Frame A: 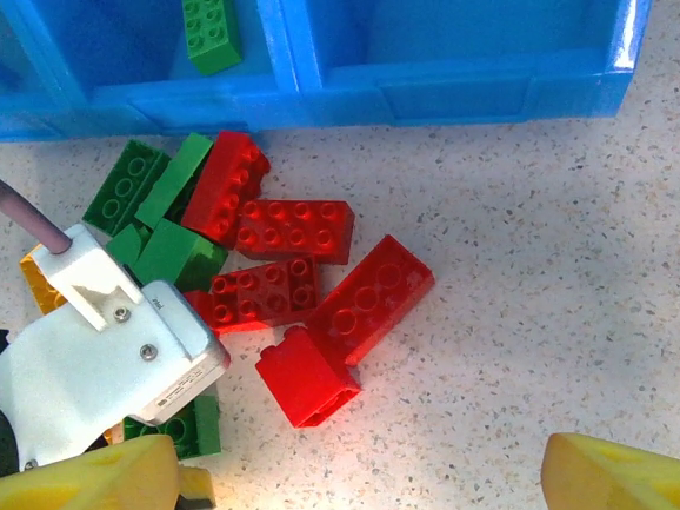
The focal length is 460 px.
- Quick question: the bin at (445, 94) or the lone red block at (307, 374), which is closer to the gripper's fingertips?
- The lone red block
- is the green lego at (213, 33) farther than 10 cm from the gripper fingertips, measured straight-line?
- Yes
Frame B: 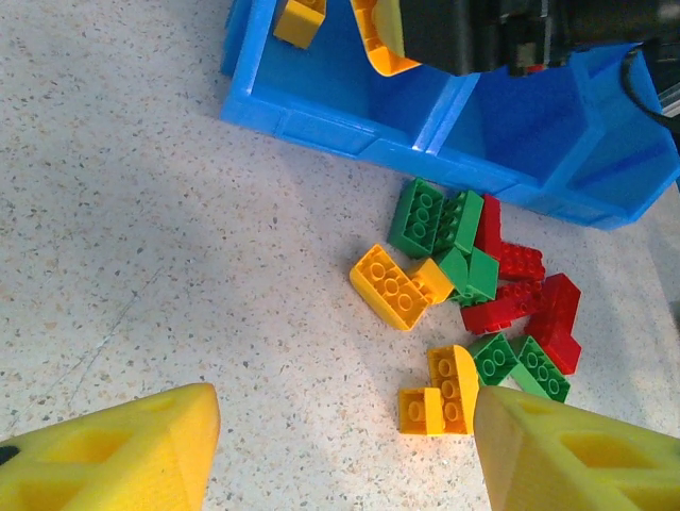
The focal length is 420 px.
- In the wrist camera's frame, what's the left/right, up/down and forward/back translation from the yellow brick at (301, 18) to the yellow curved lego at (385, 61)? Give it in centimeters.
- Right: 5.9 cm, down: 7.9 cm, back: 9.3 cm
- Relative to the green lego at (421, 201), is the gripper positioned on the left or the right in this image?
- Left
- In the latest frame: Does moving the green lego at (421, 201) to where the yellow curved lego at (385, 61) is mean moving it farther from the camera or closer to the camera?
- Closer
